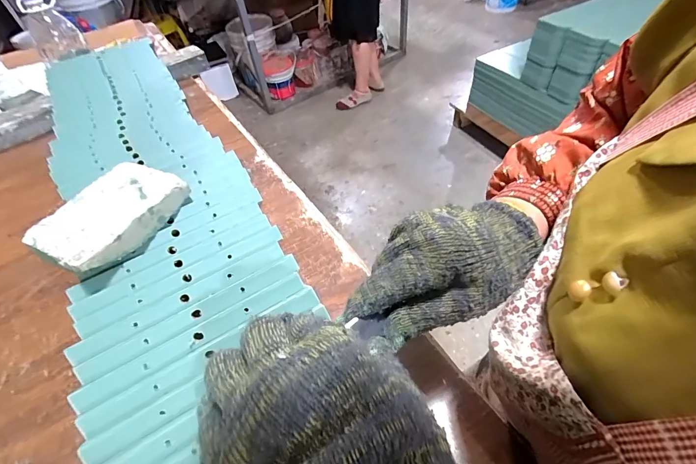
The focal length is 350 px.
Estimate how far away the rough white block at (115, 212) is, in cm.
26.4
